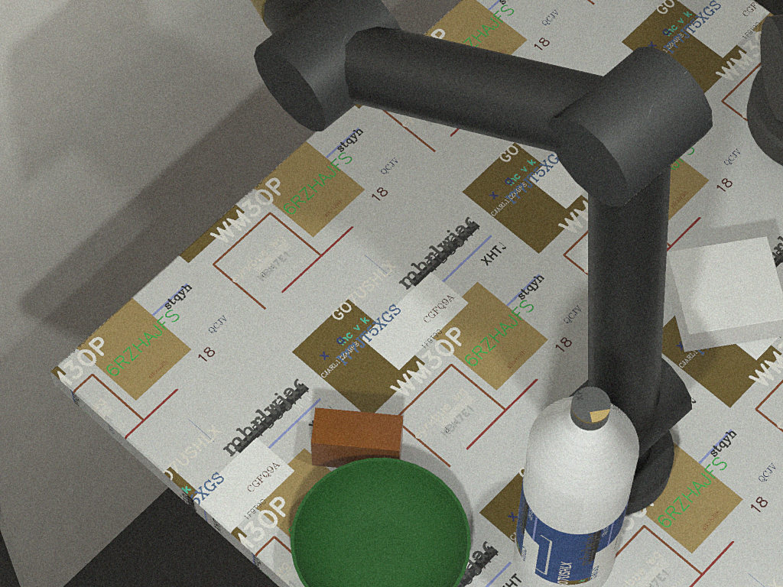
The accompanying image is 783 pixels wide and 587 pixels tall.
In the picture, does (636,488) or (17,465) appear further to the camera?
(17,465)

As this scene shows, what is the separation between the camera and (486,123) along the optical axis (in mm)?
1804

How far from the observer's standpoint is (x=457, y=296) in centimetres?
230.9

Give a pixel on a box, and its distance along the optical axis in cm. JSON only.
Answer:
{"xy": [725, 293], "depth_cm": 226.9}

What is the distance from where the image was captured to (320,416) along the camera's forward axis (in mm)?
2198

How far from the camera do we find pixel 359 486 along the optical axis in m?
2.197

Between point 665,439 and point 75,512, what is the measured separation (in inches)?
40.94

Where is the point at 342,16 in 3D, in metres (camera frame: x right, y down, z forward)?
(-0.036, -0.204, 1.851)

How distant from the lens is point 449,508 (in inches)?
85.68

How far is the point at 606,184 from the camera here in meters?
1.766

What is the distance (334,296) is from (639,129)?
0.623 meters

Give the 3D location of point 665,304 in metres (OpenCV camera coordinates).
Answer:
(0.252, 0.010, 2.306)

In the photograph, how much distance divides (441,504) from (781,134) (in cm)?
49.1

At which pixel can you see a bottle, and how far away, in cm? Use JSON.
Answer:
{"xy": [575, 491], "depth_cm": 196.4}

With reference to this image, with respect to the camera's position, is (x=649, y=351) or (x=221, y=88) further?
(x=221, y=88)

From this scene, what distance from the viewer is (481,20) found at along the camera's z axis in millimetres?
2447

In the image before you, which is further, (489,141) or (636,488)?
(489,141)

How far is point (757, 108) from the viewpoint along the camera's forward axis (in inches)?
93.00

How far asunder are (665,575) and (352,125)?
532 millimetres
